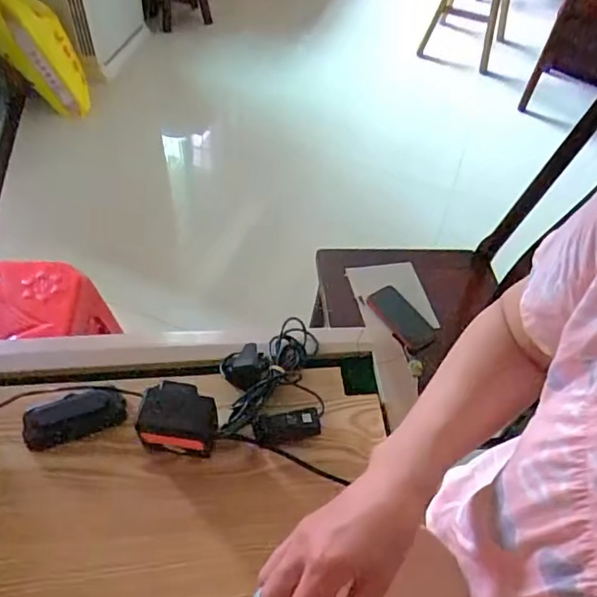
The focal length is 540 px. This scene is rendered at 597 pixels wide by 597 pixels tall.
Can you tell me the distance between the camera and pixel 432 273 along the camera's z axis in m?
1.235

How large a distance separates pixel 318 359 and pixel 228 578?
271mm

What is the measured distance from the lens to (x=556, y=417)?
13.20 inches

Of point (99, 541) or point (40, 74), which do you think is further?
point (40, 74)

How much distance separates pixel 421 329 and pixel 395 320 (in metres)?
0.061

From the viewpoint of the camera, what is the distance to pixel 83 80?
102.61 inches

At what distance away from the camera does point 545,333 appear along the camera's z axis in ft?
1.202

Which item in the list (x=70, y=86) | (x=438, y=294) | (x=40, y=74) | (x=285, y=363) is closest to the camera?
(x=285, y=363)

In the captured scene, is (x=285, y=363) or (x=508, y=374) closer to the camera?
(x=508, y=374)

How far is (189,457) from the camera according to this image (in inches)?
23.76

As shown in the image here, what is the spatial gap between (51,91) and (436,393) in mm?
2550

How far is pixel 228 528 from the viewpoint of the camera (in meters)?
0.566

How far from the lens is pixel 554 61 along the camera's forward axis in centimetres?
243.4

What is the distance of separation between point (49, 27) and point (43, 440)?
2.102 metres

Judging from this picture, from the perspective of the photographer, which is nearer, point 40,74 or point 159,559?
point 159,559

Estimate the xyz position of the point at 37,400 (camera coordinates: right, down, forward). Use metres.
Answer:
(-0.299, 0.118, 0.621)

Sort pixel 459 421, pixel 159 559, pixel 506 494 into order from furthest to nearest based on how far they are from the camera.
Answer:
pixel 159 559
pixel 459 421
pixel 506 494

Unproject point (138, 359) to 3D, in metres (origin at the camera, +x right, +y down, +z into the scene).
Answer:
(-0.203, 0.079, 0.688)

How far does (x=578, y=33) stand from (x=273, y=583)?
272.7cm

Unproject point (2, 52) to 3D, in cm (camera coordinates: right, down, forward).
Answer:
(-119.5, -98.8, 222.9)

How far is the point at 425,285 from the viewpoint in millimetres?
1222

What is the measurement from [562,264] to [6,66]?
2.401 metres

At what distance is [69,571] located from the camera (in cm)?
52.9
